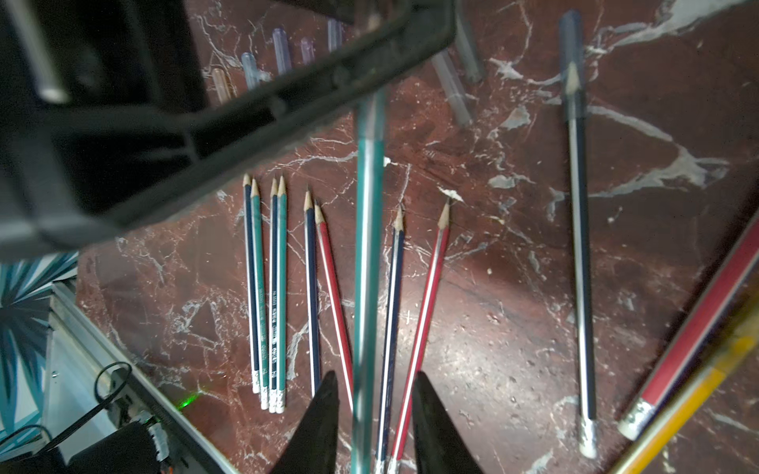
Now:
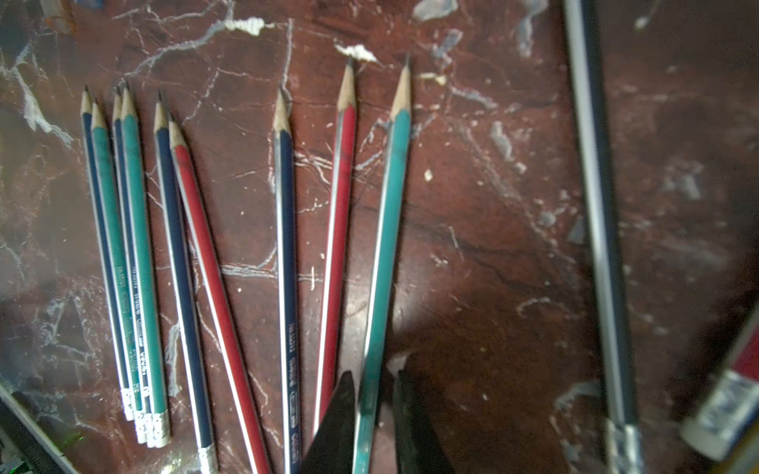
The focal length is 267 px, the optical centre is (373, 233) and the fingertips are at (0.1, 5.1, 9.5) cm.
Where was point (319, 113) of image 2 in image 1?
[423, 221]
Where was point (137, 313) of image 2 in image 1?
[273, 321]
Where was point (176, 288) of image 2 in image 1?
[309, 310]
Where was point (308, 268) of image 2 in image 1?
[405, 310]
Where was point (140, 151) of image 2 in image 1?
[286, 216]
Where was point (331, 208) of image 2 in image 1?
[429, 281]
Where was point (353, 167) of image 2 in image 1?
[443, 258]
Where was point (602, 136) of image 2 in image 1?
[587, 271]
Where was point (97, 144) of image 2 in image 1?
[254, 206]
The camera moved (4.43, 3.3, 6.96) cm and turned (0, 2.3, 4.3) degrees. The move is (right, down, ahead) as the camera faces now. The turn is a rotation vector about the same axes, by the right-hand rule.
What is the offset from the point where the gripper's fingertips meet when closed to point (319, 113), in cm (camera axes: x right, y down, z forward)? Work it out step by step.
In image 1: (423, 221)
Lens distortion: small
Without the rotation = (423, 221) rotated by (0, -2.3, -4.3) degrees = (411, 218)
Parallax in y = 218 − 113 = 105 px
Pixels from centre = 218 − 233 = -15 px
Depth = (focal length × move down − pixels from centre × move ahead) ÷ parallax = (267 × 3.3 − (-15) × 6.96) ÷ 105 = (881.1 − (-104.4)) ÷ 105 = 985.5 ÷ 105 = 9.4 cm
Right of the camera ≈ -1.9 cm
Down from the camera ≈ -3.9 cm
Offset = (right, down, depth) − fingertips = (-1.9, -3.9, 9.4) − (0.1, 5.1, 9.5) = (-2.0, -9.0, -0.1) cm
Between the fingers? no
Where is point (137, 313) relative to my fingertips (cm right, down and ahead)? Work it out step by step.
In image 1: (273, 321)
Lens distortion: small
Without the rotation = (273, 321) rotated by (0, -2.3, -4.3) degrees = (268, 330)
Parallax in x = 268 − 137 = 131 px
Pixels from centre = 268 − 373 = -105 px
Depth = (focal length × move right − pixels from centre × move ahead) ÷ parallax = (267 × 4.43 − (-105) × 6.96) ÷ 131 = (1182.81 − (-730.8)) ÷ 131 = 1913.61 ÷ 131 = 14.6 cm
Right of the camera ≈ -12.9 cm
Down from the camera ≈ 4.1 cm
Offset = (right, down, depth) − fingertips = (-12.9, 4.1, 14.6) − (0.1, 5.1, 9.5) = (-13.0, -1.0, 5.1) cm
Between the fingers? no
